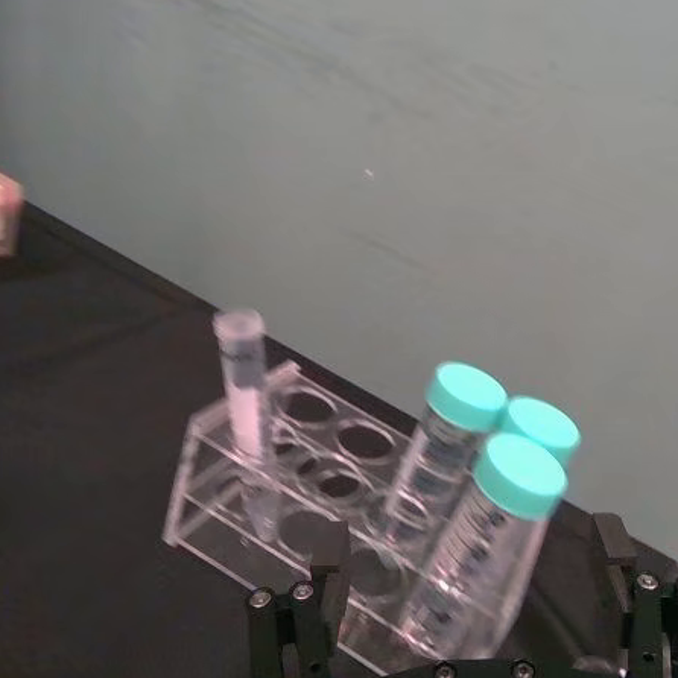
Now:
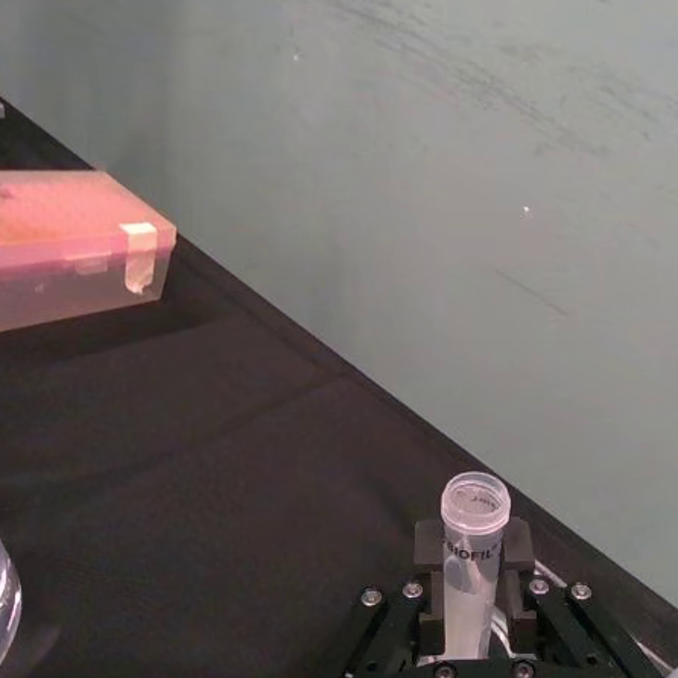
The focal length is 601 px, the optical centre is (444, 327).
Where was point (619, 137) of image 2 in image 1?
[440, 102]
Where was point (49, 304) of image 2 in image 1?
out of view
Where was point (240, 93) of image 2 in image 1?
[86, 80]
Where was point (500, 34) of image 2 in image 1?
[328, 14]
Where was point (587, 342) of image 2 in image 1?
[435, 287]
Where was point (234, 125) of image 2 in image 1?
[83, 112]
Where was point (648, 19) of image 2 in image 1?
out of view
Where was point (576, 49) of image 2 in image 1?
[395, 25]
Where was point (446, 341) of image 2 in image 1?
[312, 302]
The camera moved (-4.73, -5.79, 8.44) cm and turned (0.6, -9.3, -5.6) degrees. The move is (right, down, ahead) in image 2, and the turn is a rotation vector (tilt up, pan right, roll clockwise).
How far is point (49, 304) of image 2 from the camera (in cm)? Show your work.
Match in image 1: out of view, so can't triangulate
Estimated depth ≈ 33.2 cm
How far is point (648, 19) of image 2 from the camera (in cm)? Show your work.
Match in image 1: out of view, so can't triangulate
Estimated depth ≈ 59.1 cm
